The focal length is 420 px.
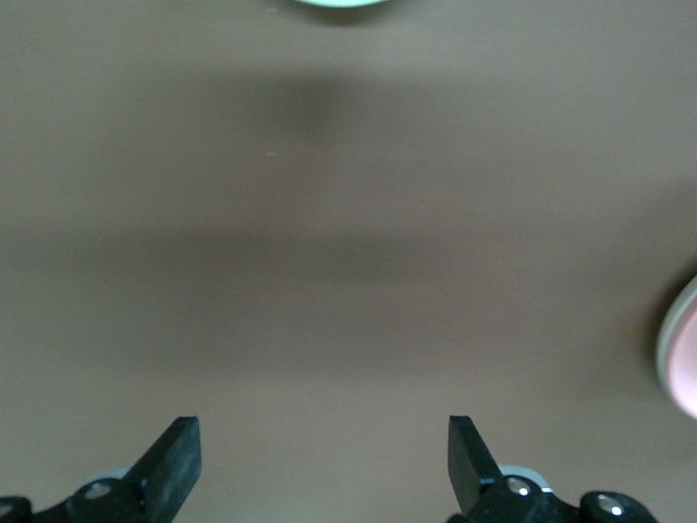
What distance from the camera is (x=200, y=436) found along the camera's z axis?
39.7cm

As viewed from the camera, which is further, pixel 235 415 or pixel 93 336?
pixel 235 415

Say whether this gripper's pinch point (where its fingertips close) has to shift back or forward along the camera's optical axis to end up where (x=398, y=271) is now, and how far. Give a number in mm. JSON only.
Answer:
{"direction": "forward", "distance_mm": 153}

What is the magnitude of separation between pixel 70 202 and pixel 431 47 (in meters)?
0.260

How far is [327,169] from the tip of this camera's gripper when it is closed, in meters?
0.172

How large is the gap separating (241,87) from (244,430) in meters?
0.298

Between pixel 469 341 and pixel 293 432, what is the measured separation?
0.185 meters

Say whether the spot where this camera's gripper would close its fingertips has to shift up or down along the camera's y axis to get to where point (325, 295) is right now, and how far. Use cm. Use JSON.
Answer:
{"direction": "up", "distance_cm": 3.9}

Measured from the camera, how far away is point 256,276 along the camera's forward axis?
317 millimetres

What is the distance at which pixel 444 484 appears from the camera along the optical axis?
43.6 cm

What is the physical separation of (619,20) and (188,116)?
26.3cm

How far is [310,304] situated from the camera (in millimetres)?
329

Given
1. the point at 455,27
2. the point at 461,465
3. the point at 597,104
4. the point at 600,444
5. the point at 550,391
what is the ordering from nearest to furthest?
1. the point at 461,465
2. the point at 455,27
3. the point at 597,104
4. the point at 550,391
5. the point at 600,444

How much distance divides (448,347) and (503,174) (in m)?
0.147

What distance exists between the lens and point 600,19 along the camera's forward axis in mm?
242

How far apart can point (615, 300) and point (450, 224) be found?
154 mm

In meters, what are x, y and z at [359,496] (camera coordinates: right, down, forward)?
(0.008, 0.243, 0.442)

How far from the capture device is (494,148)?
276 mm

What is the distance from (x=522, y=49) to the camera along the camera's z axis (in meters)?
0.249

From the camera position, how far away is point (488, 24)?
243 millimetres

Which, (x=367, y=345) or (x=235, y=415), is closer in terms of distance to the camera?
(x=367, y=345)

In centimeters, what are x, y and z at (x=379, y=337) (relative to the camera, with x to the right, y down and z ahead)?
(2.3, 5.8, 34.5)

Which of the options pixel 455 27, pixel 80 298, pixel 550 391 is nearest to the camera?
pixel 455 27

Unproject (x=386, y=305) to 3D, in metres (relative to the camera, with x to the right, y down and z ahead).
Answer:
(0.027, 0.031, 0.332)

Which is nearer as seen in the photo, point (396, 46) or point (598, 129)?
point (396, 46)

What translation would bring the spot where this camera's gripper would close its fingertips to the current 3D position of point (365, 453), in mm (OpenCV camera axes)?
(23, 121, 247)

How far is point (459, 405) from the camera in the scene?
38.3 cm
